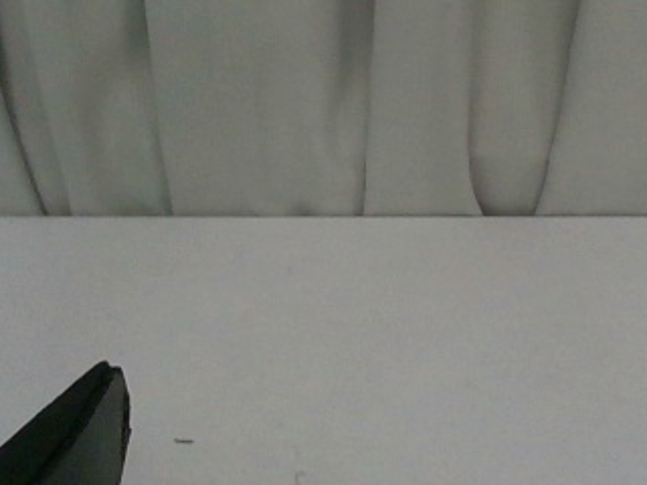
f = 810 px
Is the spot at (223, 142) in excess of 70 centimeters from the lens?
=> No.
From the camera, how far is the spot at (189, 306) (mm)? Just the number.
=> 525
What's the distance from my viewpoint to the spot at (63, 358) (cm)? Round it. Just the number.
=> 49
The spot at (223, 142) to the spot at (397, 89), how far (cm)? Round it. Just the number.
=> 13
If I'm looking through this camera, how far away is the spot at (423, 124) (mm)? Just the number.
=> 531
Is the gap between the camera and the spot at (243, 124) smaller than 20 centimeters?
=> No.
